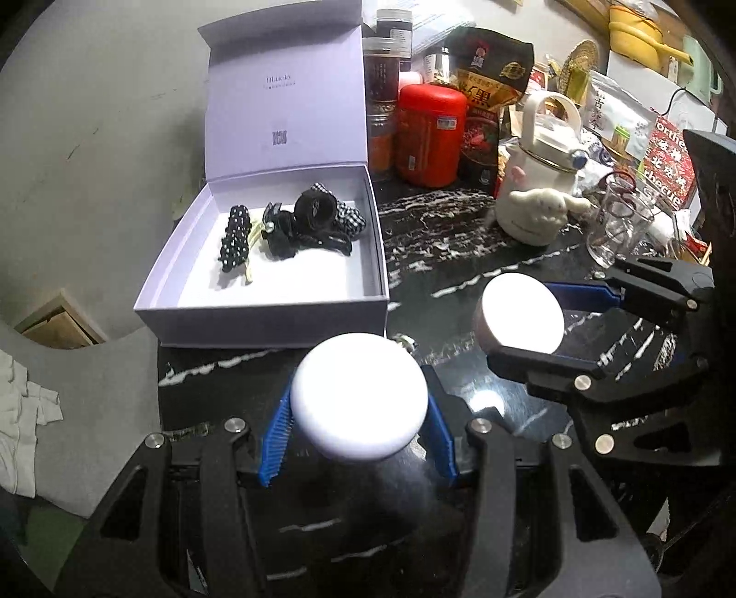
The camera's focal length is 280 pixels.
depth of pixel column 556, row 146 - 8.5 inches.
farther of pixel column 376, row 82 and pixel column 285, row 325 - Pixel column 376, row 82.
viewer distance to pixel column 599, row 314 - 9.8 inches.
